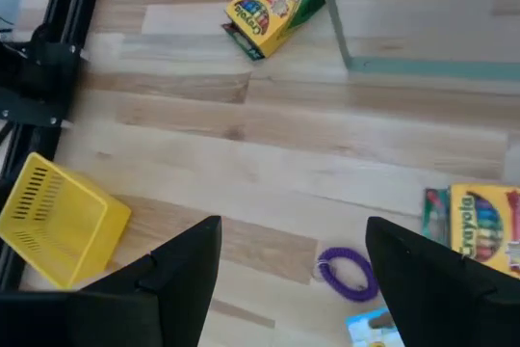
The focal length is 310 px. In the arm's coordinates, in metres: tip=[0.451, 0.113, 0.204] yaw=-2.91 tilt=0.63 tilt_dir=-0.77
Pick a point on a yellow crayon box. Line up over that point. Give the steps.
Yellow crayon box: pixel (268, 19)
Going straight down, the gripper lands at: (356, 225)
Gap right in the picture ≈ -0.081 m
Gap up in the picture ≈ 0.224 m
Picture right, in the arm's axes = (cos(yaw), sin(yaw)) = (cos(-2.91), sin(-2.91)) = (-0.973, -0.230)
Picture up, in the arm's axes = (-sin(yaw), cos(yaw)) = (0.230, -0.973)
Move = gap right * picture right + gap up * picture up = -0.081 * (-0.973, -0.230) + 0.224 * (0.230, -0.973) = (0.130, -0.199) m
New position = tip + move = (0.451, 0.113) + (0.130, -0.199) = (0.581, -0.086) m
Distance to move = sqrt(0.130^2 + (-0.199)^2) = 0.238 m
Already lined up (within 0.02 m)? 0.238 >= 0.02, so no
